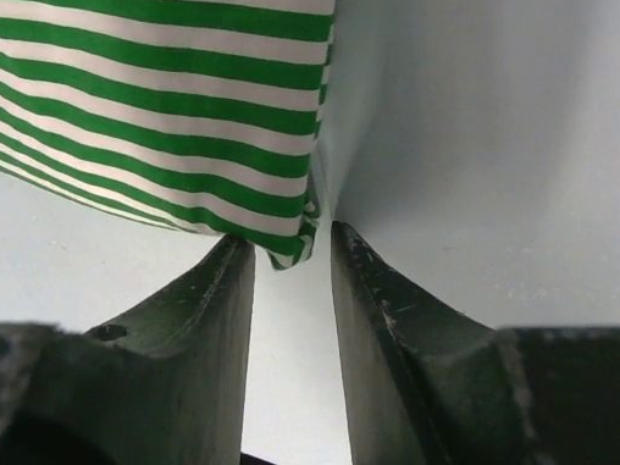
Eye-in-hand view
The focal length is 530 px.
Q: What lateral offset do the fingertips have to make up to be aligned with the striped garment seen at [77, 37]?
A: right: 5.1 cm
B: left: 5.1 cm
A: B
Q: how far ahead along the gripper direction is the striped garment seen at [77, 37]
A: 2.2 cm
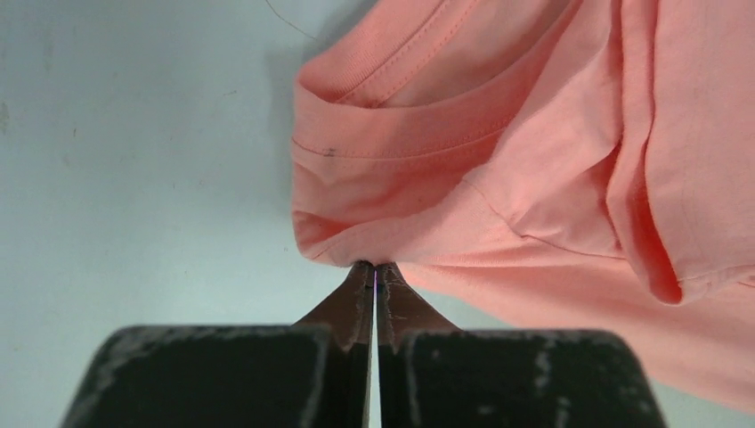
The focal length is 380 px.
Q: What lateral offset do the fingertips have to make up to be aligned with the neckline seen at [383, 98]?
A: right: 0.3 cm
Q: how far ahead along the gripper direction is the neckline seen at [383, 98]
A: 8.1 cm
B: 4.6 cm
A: B
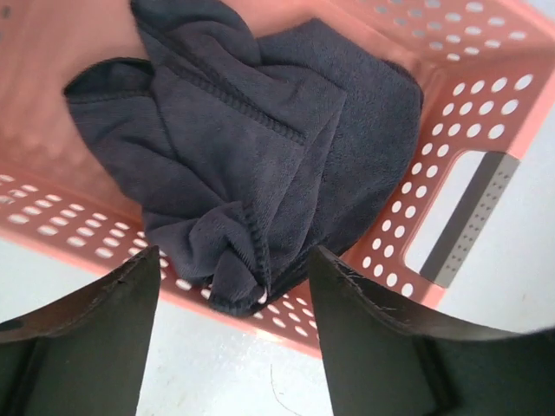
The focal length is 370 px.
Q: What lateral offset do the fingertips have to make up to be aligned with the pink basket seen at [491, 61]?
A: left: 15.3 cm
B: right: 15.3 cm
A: B
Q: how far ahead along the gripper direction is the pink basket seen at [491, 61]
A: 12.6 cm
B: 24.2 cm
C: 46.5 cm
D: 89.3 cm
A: A
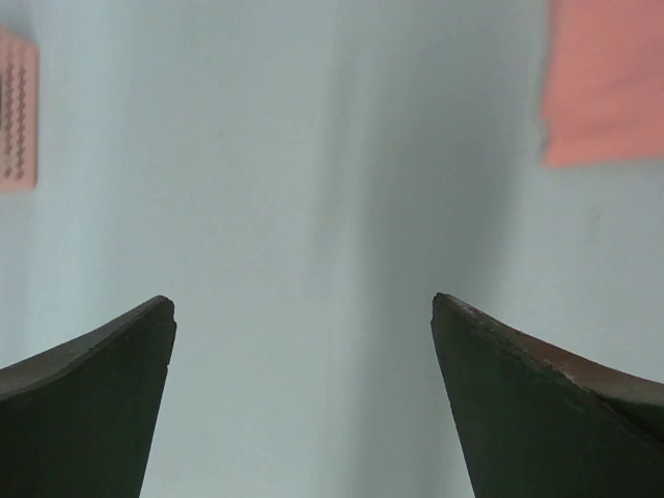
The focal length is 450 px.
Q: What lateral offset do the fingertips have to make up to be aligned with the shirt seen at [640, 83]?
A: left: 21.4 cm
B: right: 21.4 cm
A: B
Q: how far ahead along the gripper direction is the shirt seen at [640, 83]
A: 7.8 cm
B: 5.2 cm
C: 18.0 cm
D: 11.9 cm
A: C
